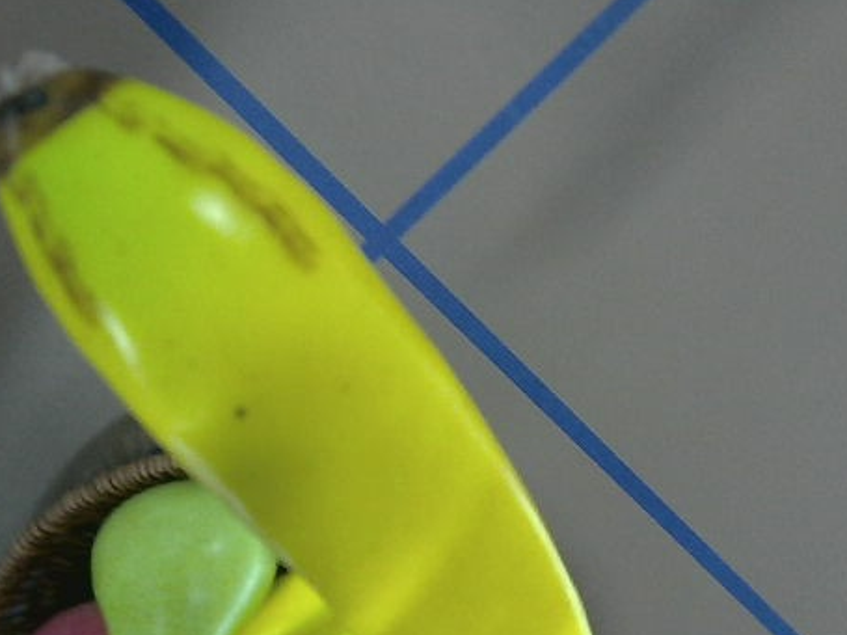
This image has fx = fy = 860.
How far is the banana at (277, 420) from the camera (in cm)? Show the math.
True span ≈ 3.8 cm
Opposite edges: (203, 483), (406, 314)
Span in pixels = √((406 - 203)² + (483 - 314)²) = 264 px
Distance = focal length × true span / span in pixels = 860 × 3.8 / 264 = 12.4 cm
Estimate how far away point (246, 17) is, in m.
0.352
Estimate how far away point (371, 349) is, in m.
0.124
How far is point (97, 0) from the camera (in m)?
0.343
